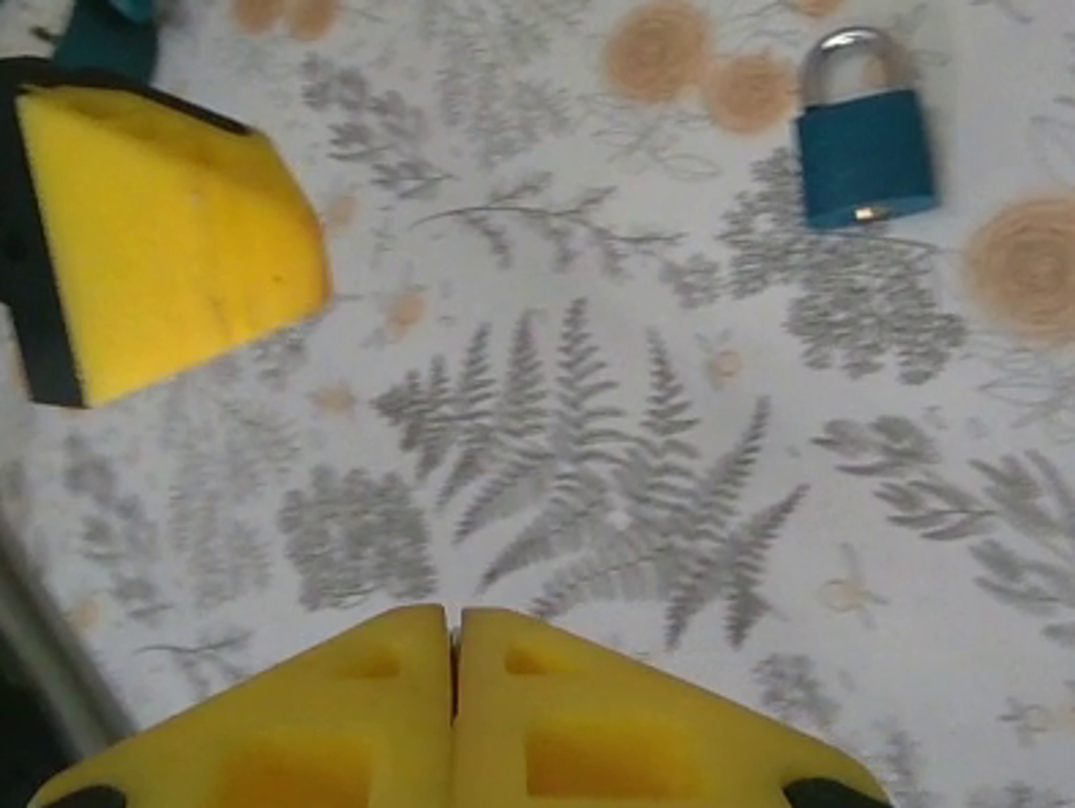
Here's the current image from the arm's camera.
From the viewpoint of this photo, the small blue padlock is 30.8 cm away.
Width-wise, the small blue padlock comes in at 3.5 cm.
